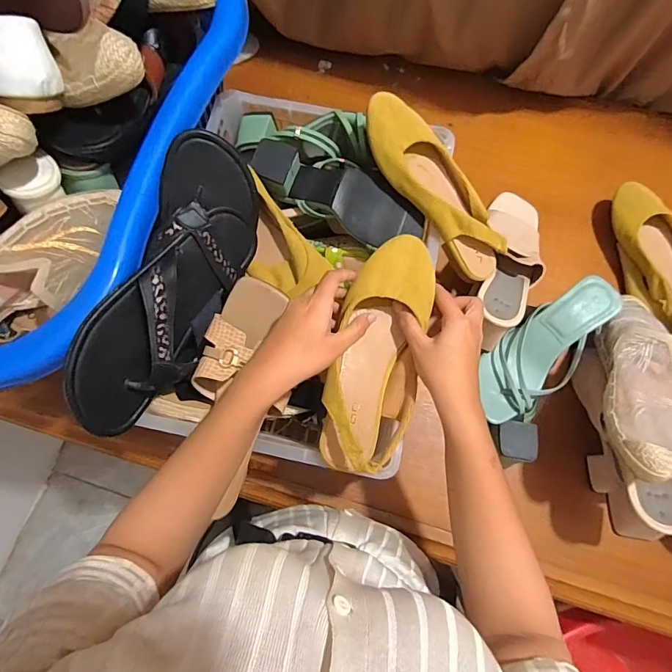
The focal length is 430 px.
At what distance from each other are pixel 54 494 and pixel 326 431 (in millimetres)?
1299

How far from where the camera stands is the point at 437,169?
1.663ft

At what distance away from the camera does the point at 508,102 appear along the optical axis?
2.469 ft

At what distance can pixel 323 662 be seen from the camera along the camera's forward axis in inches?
8.62

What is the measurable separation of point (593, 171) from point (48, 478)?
5.275ft

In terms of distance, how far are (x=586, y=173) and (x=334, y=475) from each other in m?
0.620

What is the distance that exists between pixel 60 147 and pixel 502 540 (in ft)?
1.843

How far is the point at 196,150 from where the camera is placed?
43.4 cm

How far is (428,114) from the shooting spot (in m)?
0.733

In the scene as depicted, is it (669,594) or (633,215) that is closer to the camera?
(669,594)

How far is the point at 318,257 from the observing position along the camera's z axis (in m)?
0.519

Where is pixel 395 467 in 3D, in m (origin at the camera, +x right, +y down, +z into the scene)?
(0.062, 0.136, 0.440)

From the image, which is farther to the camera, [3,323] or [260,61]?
[260,61]

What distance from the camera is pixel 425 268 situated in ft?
1.401

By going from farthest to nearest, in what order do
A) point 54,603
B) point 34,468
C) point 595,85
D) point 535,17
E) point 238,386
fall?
point 34,468 → point 595,85 → point 535,17 → point 238,386 → point 54,603

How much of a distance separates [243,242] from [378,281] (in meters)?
0.165

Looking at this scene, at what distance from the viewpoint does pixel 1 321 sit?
17.27 inches

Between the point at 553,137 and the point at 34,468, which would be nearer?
the point at 553,137

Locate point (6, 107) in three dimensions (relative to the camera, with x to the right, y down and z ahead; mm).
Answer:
(-273, -190, 355)

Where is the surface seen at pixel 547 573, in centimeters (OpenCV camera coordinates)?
(27.4, 30.8, 55.3)

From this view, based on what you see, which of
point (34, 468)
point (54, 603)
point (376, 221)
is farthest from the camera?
point (34, 468)

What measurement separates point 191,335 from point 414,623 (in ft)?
1.139

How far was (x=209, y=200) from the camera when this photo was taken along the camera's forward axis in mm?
455
